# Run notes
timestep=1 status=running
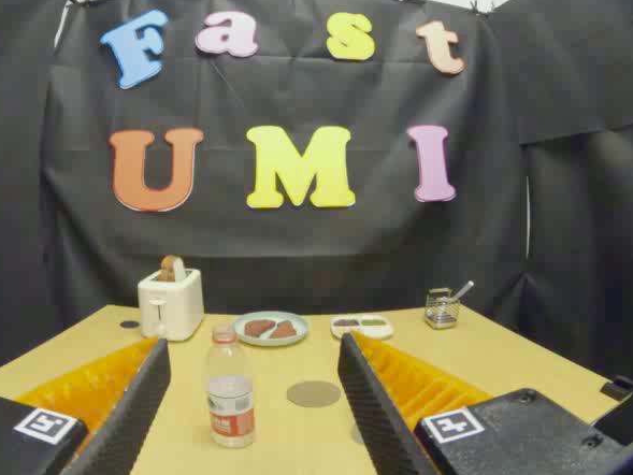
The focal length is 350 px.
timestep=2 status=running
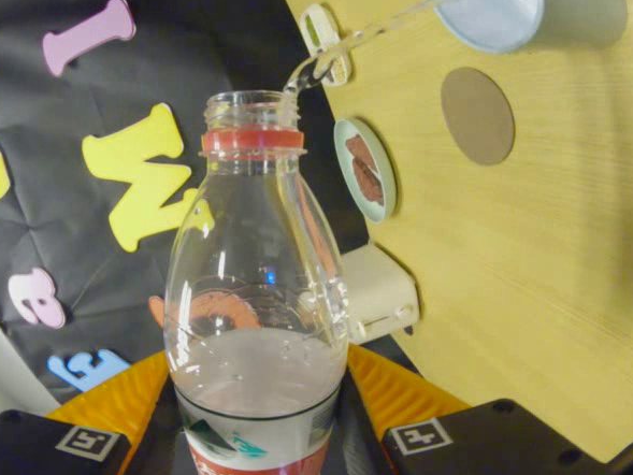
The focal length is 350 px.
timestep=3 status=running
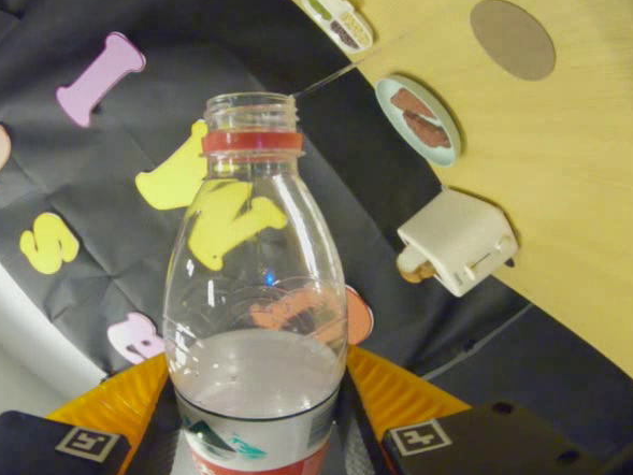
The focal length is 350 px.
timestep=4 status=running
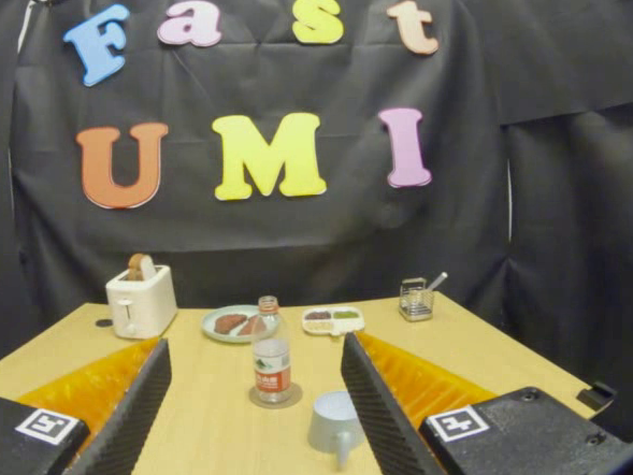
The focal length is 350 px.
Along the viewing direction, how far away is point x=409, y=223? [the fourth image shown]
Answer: 118.7 cm, roughly.
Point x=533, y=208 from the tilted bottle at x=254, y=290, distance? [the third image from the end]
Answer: Straight line: 31.9 cm.
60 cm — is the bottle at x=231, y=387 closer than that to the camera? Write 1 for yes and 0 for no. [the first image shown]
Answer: 1
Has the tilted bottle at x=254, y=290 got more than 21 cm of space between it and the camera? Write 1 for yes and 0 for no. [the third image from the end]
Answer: 0
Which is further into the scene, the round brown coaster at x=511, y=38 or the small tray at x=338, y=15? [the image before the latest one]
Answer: The small tray lies farther out.
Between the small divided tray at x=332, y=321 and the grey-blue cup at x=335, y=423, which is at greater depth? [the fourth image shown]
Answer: It's the small divided tray.
